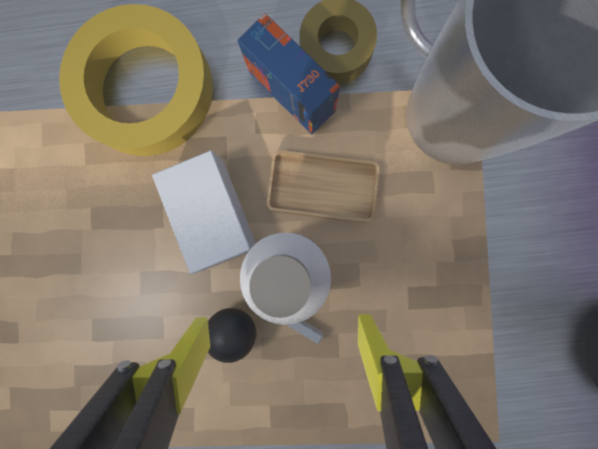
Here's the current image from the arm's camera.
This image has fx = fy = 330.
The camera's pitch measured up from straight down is 3 deg.
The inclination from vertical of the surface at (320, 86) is 90 deg.
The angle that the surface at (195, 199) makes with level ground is 0 deg.
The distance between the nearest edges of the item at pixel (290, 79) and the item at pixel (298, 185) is 2 centimeters.
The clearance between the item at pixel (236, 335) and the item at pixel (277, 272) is 2 centimeters.
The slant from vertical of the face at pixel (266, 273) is 90 deg.
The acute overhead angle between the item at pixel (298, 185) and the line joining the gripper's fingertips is 8 deg.
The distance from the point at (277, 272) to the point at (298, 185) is 12 centimeters.
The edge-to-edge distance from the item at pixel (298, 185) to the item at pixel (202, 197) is 2 centimeters.
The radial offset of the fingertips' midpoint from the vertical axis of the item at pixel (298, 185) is 9 centimeters.
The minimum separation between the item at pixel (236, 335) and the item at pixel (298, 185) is 8 centimeters.
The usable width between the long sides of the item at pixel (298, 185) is 4 centimeters.
